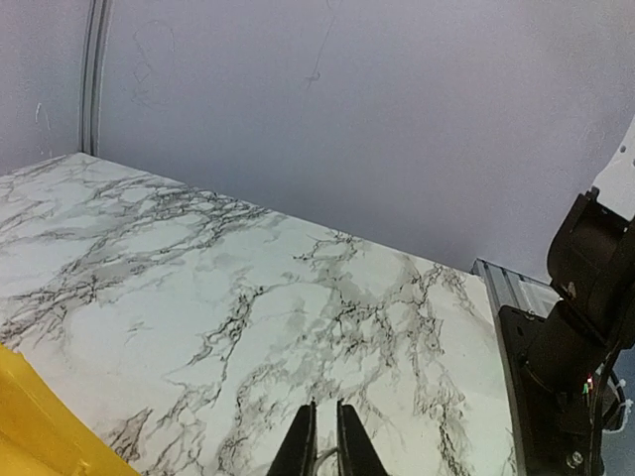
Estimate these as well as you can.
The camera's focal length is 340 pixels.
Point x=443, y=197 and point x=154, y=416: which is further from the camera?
Depth comparison of point x=443, y=197 and point x=154, y=416: the farther is point x=443, y=197.
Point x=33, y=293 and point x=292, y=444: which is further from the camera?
Depth comparison of point x=33, y=293 and point x=292, y=444: the farther is point x=33, y=293.
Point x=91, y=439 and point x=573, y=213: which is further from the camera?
Depth comparison of point x=91, y=439 and point x=573, y=213: the farther is point x=573, y=213.
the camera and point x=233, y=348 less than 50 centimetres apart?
yes
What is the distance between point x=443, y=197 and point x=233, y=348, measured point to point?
Taking depth into account, point x=443, y=197 and point x=233, y=348 are 32.4 centimetres apart.
